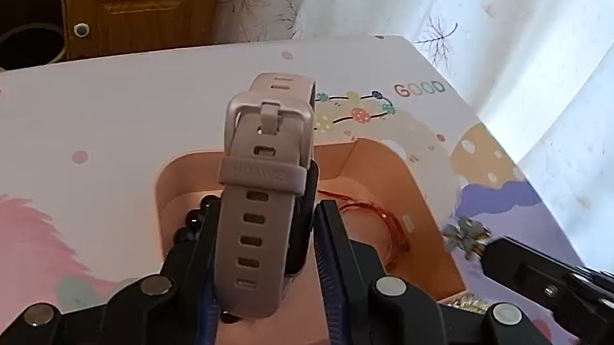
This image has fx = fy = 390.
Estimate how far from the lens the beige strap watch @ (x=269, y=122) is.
8.6 centimeters.

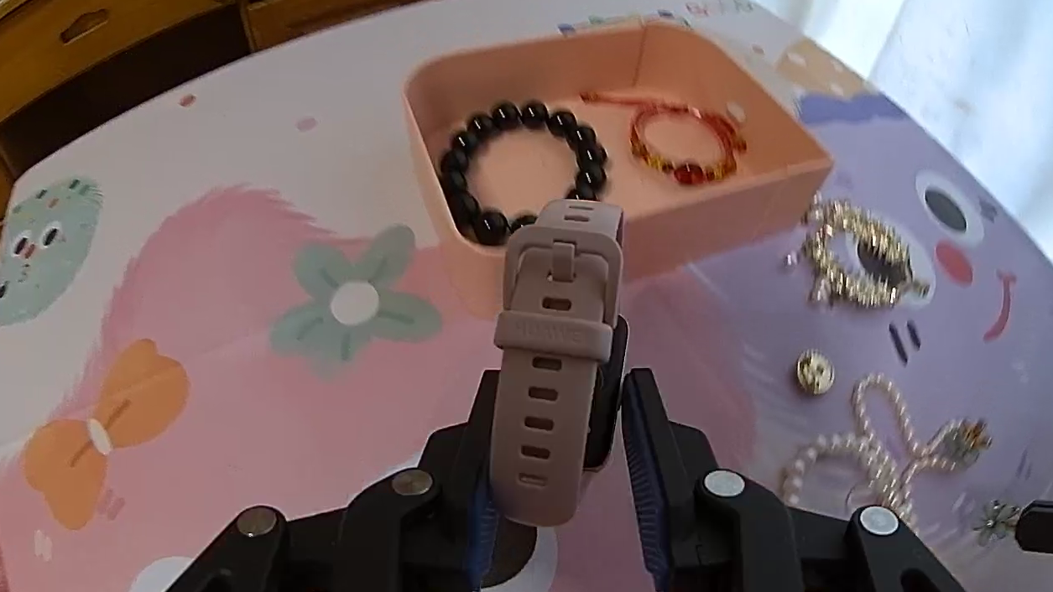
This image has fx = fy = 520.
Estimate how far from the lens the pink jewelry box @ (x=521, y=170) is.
25.4 centimeters.

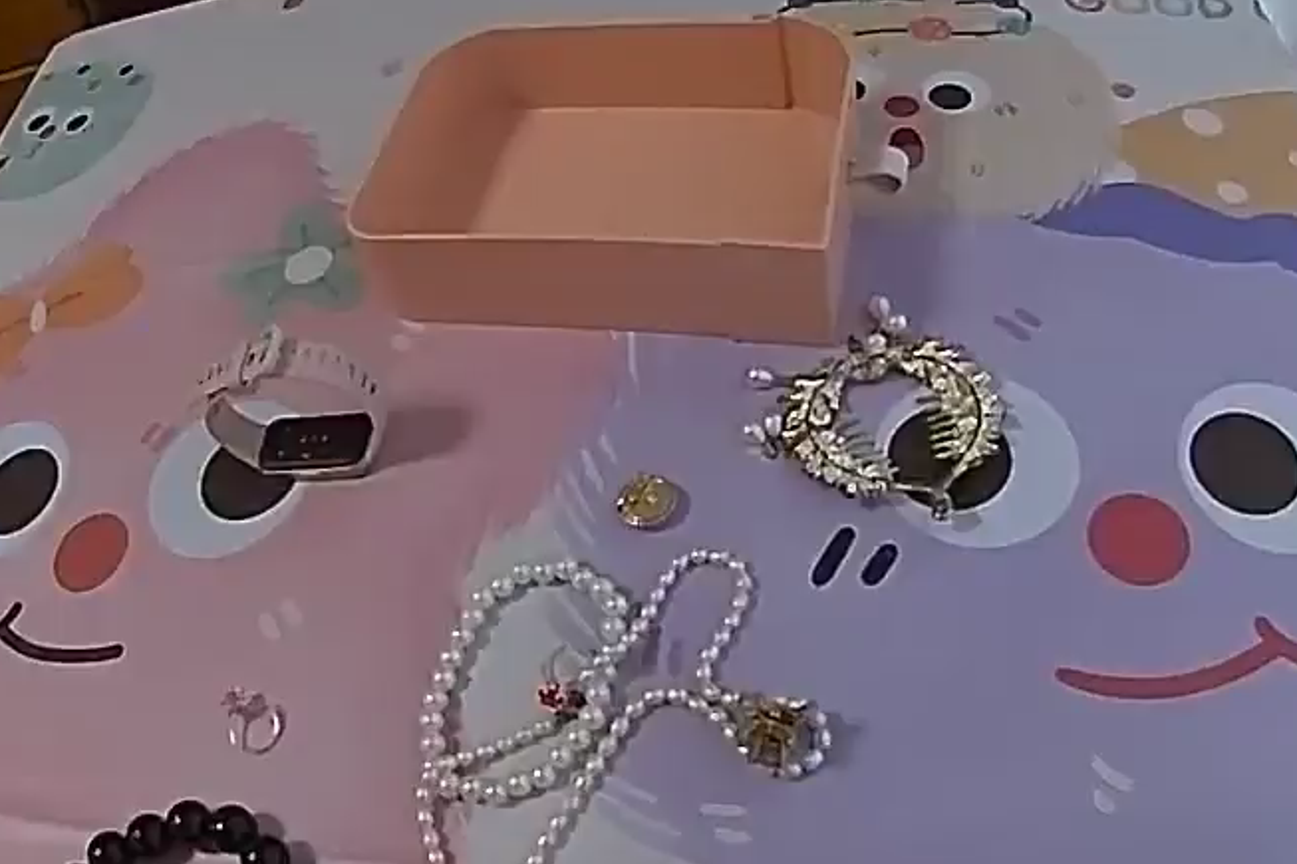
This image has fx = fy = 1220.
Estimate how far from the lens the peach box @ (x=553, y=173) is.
47.7 centimeters.

